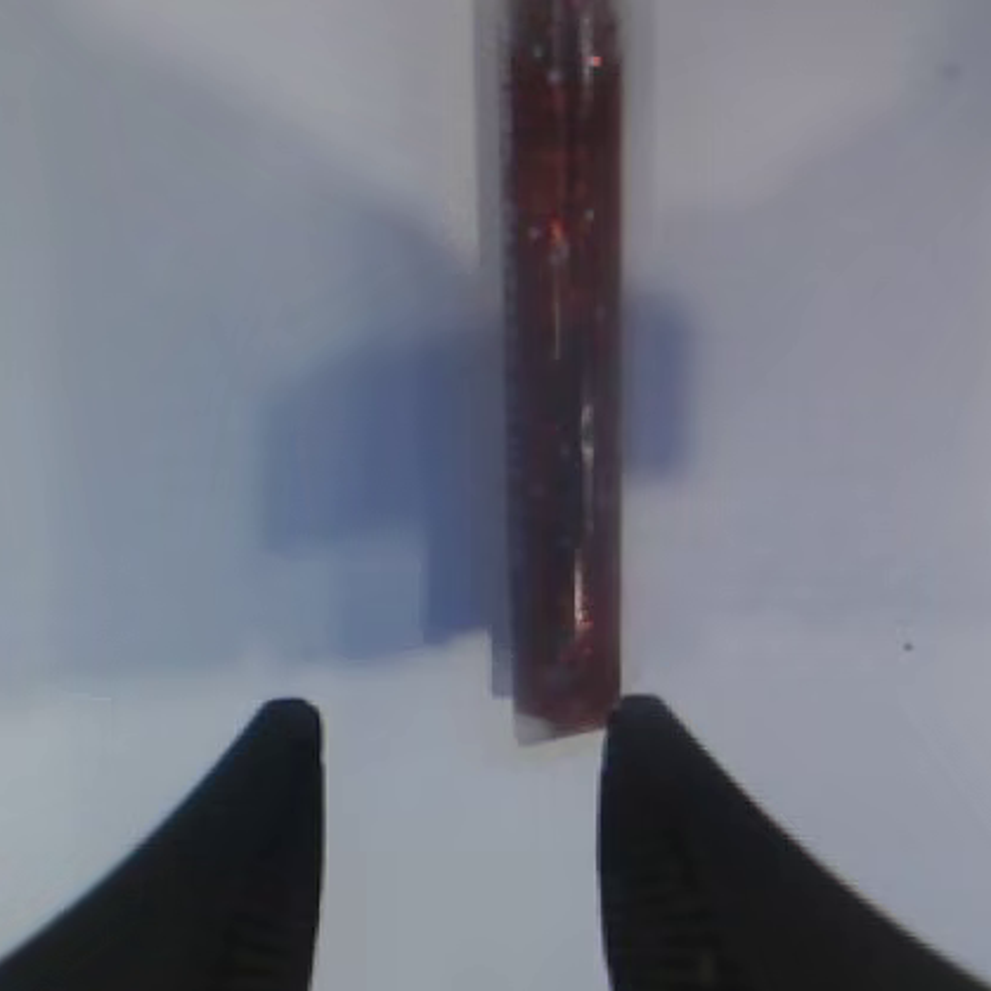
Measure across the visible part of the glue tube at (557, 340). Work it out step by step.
Real span ≈ 1.4 cm
Edges: (504, 340), (620, 340)
Apparent span = 620 - 504 = 116 px
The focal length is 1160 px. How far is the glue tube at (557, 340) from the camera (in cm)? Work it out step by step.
Distance = focal length · real span / apparent span = 1160 · 1.4 / 116 = 14.0 cm
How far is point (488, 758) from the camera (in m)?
0.156
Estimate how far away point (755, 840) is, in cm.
8.9
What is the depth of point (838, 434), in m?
0.153
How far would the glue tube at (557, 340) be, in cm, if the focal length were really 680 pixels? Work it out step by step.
Distance = focal length · real span / apparent span = 680 · 1.4 / 116 = 8.2 cm
